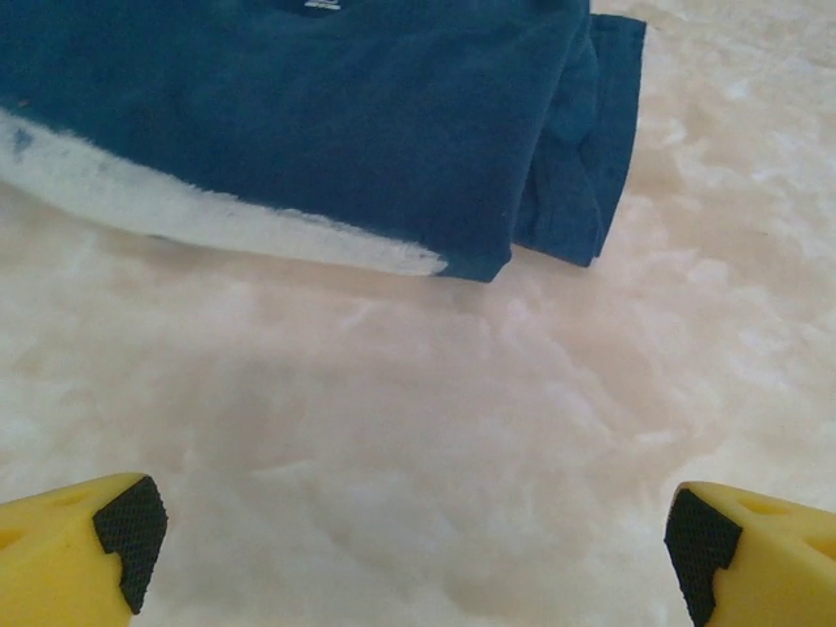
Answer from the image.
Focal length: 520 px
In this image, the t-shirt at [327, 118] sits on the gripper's left.
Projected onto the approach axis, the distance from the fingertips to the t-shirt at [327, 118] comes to 6 inches.
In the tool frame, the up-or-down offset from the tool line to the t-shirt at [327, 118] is 2 inches up.
